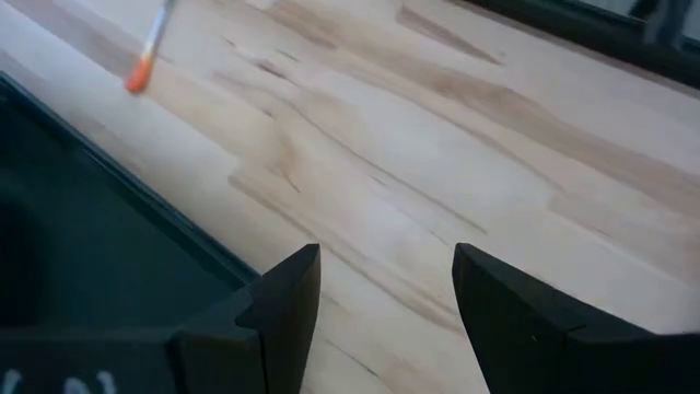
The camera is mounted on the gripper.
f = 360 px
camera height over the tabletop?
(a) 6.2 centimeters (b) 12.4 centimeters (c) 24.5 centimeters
(c)
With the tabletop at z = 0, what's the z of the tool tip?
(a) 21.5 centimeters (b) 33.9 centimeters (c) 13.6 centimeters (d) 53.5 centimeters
(c)
